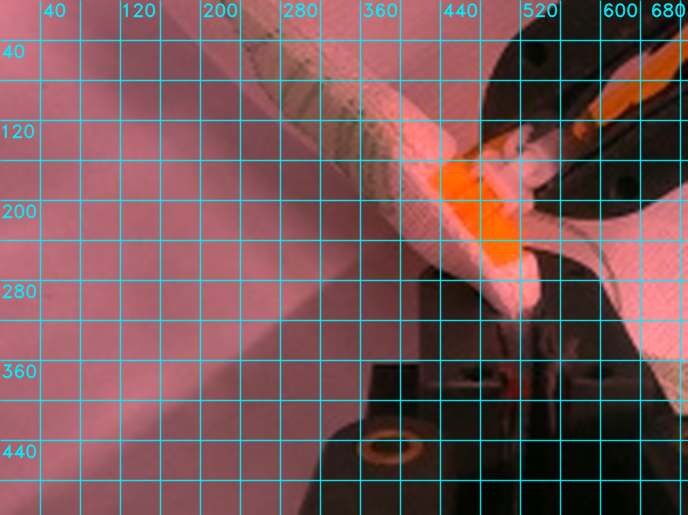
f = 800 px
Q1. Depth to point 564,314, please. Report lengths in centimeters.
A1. Maybe 8.5cm.

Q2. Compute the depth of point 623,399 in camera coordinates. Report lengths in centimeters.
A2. Roughly 7.2cm from the viewpoint.

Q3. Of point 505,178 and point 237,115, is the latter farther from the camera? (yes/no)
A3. yes

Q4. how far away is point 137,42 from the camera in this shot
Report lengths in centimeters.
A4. It's about 11.9cm away.

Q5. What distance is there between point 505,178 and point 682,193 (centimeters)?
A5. About 6.7cm apart.

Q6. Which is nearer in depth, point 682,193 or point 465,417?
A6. Point 465,417, I think.

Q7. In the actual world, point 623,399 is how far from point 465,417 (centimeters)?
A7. Estimated: 1.5cm.

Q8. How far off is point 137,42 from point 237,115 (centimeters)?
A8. I'd say 1.7cm.

